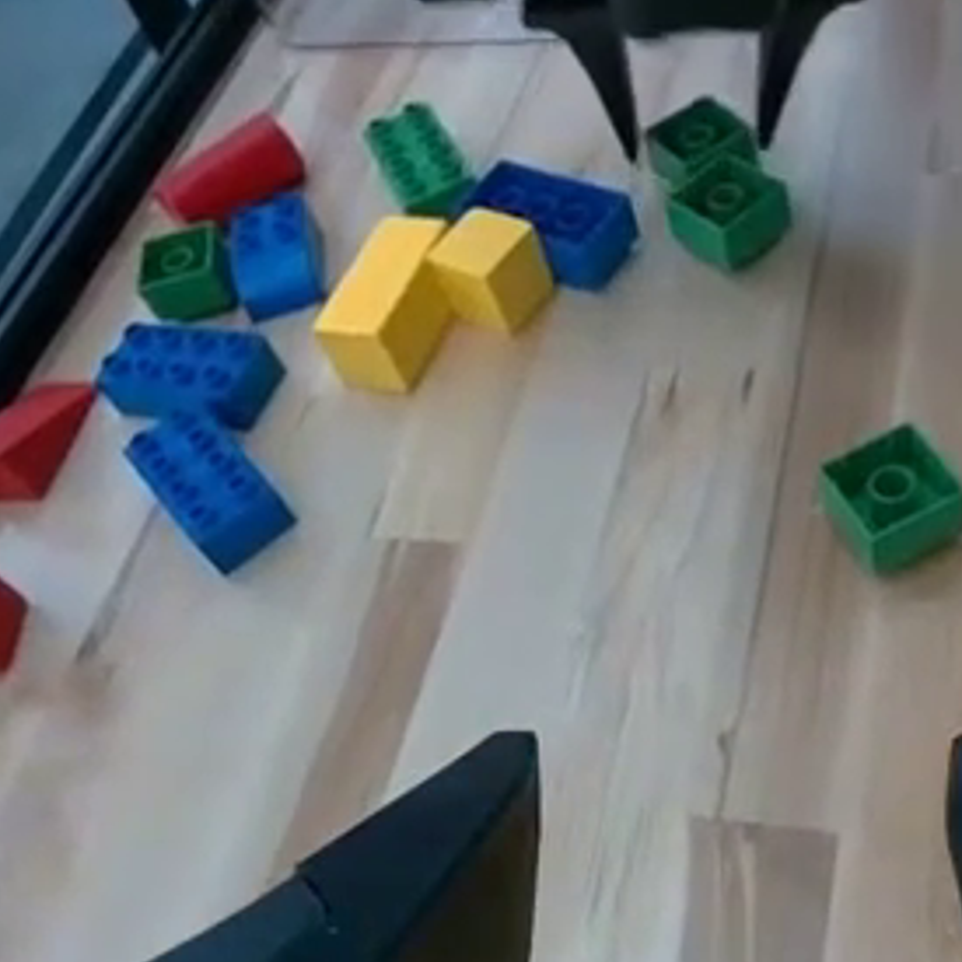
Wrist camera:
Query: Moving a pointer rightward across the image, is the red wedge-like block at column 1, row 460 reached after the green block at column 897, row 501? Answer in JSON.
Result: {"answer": "no"}
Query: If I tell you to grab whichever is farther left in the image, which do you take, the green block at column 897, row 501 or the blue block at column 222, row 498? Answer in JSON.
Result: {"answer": "the blue block"}
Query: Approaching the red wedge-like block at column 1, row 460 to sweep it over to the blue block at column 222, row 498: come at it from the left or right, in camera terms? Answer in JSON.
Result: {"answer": "left"}
